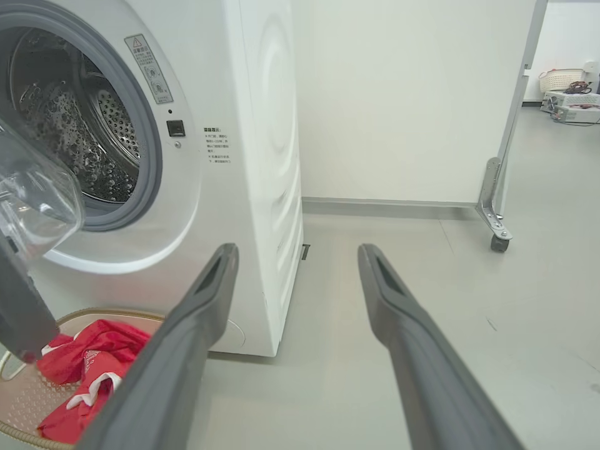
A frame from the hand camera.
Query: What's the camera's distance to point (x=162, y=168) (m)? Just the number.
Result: 0.398
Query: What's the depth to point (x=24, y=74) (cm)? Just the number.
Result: 43.2
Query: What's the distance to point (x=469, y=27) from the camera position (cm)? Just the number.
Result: 72.6
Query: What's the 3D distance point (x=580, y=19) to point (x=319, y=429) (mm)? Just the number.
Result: 3055
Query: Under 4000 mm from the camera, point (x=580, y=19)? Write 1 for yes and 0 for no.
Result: 1
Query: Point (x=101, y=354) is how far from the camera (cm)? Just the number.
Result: 46.1
